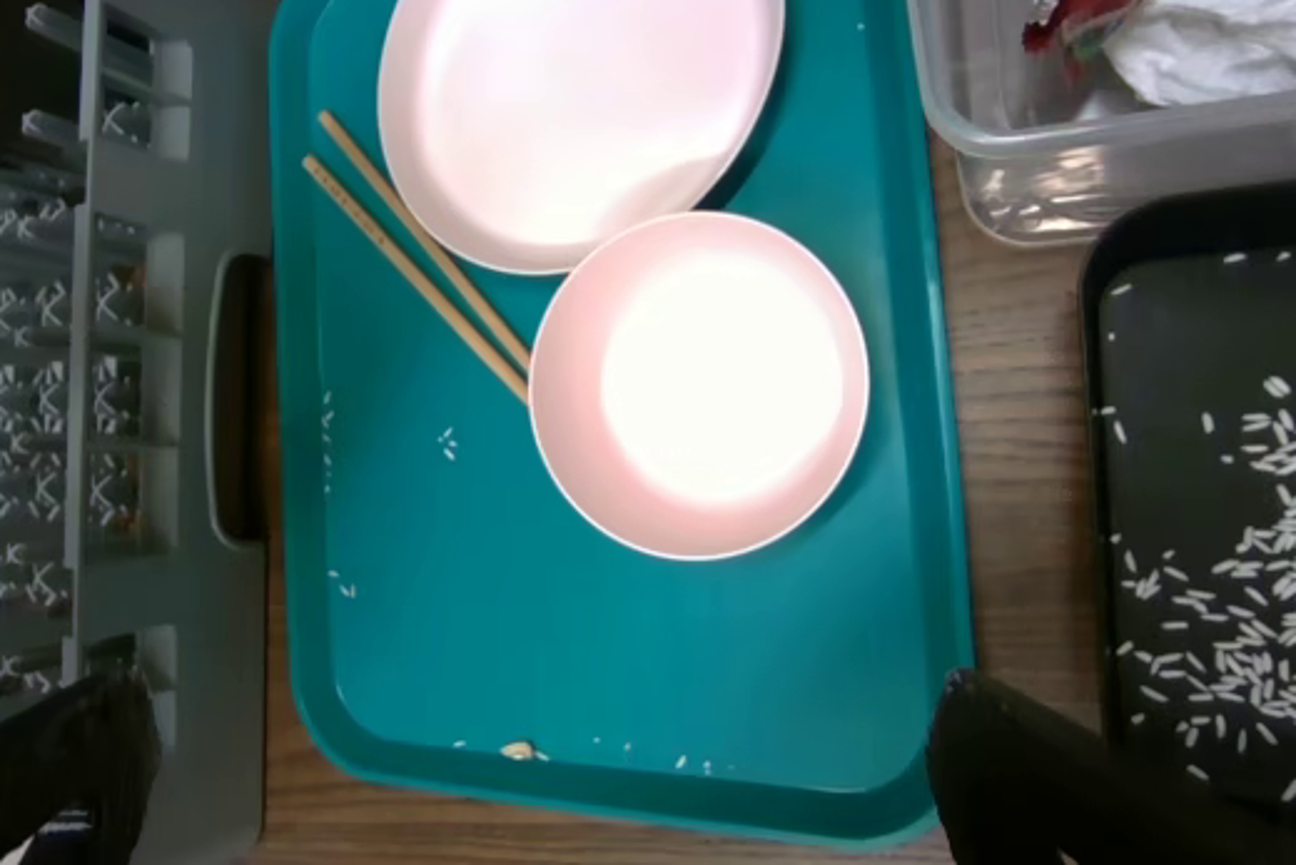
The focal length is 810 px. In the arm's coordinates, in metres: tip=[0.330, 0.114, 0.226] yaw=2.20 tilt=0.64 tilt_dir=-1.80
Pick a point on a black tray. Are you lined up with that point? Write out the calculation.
Black tray: at (1212, 325)
Spot straight below the gripper: (814, 530)
Gap right in the image ≈ 0.120 m
Gap up in the image ≈ 0.070 m
Image right, in the arm's axes = (cos(yaw), sin(yaw)) = (cos(2.20), sin(2.20)) = (-0.589, 0.808)
Image up, in the arm's axes = (-sin(yaw), cos(yaw)) = (-0.808, -0.589)
Move = gap right × image right + gap up × image up = 0.120 × (-0.589, 0.808) + 0.070 × (-0.808, -0.589) = (-0.127, 0.056) m
New position = tip + move = (0.330, 0.114) + (-0.127, 0.056) = (0.203, 0.170) m
Distance to move = √((-0.127)² + 0.056²) = 0.139 m
Lined up (within 0.02 m)? 0.139 ≥ 0.02, so no
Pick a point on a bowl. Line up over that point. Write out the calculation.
Bowl: at (699, 367)
Spot straight below the gripper: (814, 530)
Gap right in the image ≈ -0.042 m
Gap up in the image ≈ 0.063 m
Image right, in the arm's axes = (cos(yaw), sin(yaw)) = (cos(2.20), sin(2.20)) = (-0.589, 0.808)
Image up, in the arm's axes = (-sin(yaw), cos(yaw)) = (-0.808, -0.589)
Move = gap right × image right + gap up × image up = -0.042 × (-0.589, 0.808) + 0.063 × (-0.808, -0.589) = (-0.026, -0.071) m
New position = tip + move = (0.330, 0.114) + (-0.026, -0.071) = (0.304, 0.043) m
Distance to move = √((-0.026)² + (-0.071)²) = 0.076 m
Lined up before the move (within 0.02 m)? 0.076 ≥ 0.02, so no
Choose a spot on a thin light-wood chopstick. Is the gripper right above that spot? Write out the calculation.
Thin light-wood chopstick: at (315, 168)
Spot straight below the gripper: (814, 530)
Gap right in the image ≈ -0.244 m
Gap up in the image ≈ 0.174 m
Image right, in the arm's axes = (cos(yaw), sin(yaw)) = (cos(2.20), sin(2.20)) = (-0.589, 0.808)
Image up, in the arm's axes = (-sin(yaw), cos(yaw)) = (-0.808, -0.589)
Move = gap right × image right + gap up × image up = -0.244 × (-0.589, 0.808) + 0.174 × (-0.808, -0.589) = (0.003, -0.300) m
New position = tip + move = (0.330, 0.114) + (0.003, -0.300) = (0.333, -0.186) m
Distance to move = √(0.003² + (-0.300)²) = 0.300 m
Lined up (within 0.02 m)? 0.300 ≥ 0.02, so no
